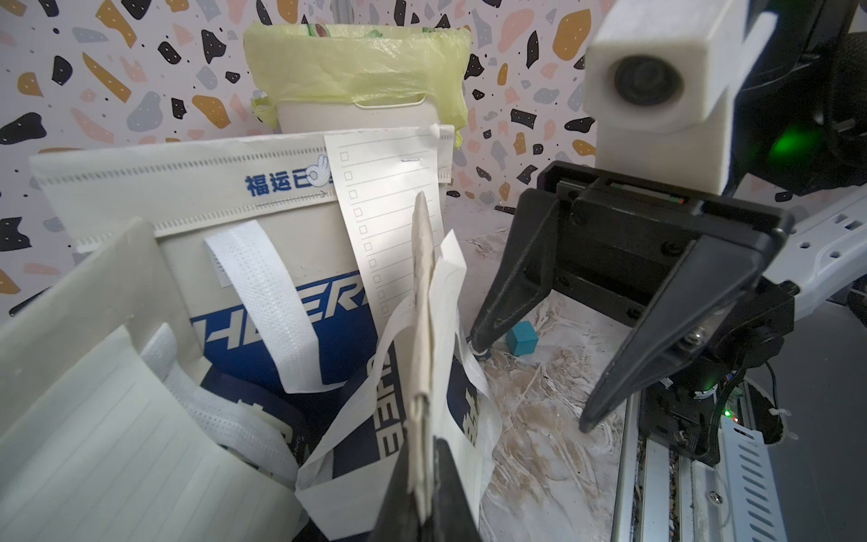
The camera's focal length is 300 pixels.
Q1. What distance along the pointing axis separates the jaws from the blue cube at (521, 340)? Tell me briefly.
A1. About 247 mm, forward only.

Q2. teleop check: sideways distance from claw to the blue cube at (521, 340)? Tell me briefly.
A2. 117 mm right or so.

